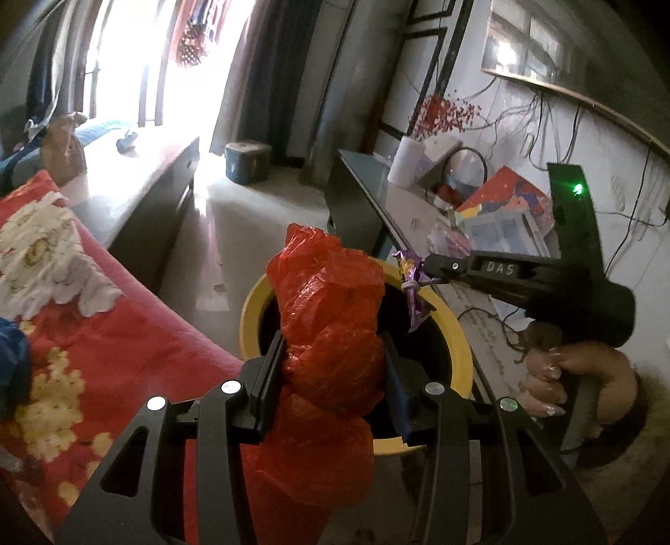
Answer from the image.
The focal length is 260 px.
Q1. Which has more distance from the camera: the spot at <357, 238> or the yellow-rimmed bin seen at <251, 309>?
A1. the spot at <357, 238>

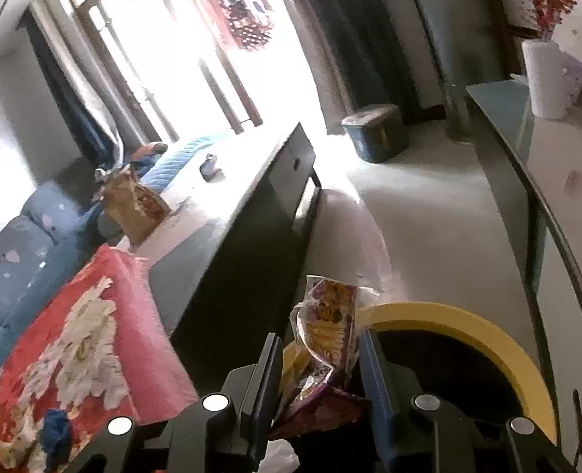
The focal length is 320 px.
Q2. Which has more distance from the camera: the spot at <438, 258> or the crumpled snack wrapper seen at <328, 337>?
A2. the spot at <438, 258>

